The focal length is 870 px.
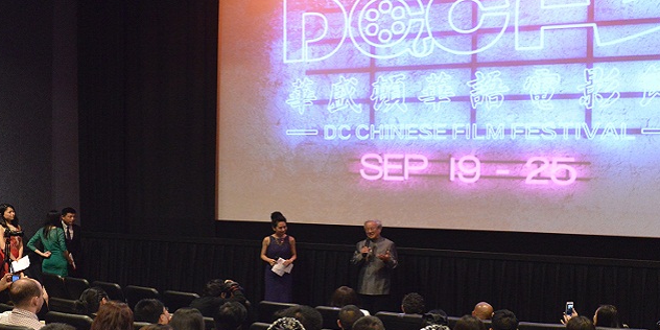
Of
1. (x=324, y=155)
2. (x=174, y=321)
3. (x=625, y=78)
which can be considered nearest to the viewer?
(x=174, y=321)

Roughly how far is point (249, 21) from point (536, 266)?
14.4 feet

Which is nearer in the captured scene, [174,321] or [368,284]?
[174,321]

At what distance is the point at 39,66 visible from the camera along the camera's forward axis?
11736mm

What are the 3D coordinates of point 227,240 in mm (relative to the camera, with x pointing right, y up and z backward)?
(-1242, -914, -10460)

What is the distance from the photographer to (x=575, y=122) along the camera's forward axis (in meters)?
8.35

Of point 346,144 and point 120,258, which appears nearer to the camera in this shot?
point 346,144

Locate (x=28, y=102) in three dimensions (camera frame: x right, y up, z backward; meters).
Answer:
(-4.03, 0.83, -11.57)

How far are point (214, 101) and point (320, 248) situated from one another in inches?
89.3

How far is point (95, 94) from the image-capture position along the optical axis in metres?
11.6

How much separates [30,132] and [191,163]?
248 cm

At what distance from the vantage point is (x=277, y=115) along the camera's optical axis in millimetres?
10087

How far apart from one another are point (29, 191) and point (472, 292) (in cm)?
617

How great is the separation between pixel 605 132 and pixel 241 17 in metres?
4.47

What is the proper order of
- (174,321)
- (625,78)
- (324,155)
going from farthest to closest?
(324,155) → (625,78) → (174,321)

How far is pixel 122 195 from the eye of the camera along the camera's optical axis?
37.1 feet

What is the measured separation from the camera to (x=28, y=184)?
11.6 m

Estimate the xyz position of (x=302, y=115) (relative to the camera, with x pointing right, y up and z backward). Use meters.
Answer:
(-0.32, 0.56, -9.90)

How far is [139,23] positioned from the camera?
1121 centimetres

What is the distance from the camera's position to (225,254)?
34.4 ft

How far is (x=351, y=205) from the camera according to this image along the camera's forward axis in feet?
31.5

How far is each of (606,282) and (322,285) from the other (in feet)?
10.3

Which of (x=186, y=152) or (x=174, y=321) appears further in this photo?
(x=186, y=152)
